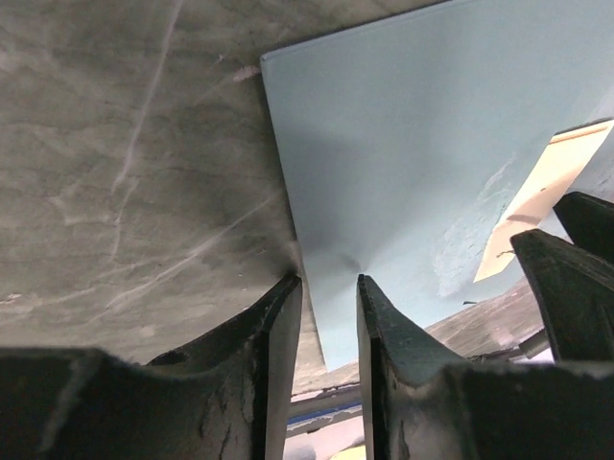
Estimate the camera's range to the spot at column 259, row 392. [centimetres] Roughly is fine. about 8 cm
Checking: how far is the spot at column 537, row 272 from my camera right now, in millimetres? about 157 mm
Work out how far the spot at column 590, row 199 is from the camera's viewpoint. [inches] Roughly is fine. about 7 in
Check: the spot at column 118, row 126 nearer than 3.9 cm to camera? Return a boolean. false
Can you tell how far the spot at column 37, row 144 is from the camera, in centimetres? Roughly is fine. about 8 cm
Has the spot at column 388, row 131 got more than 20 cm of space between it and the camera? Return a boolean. false
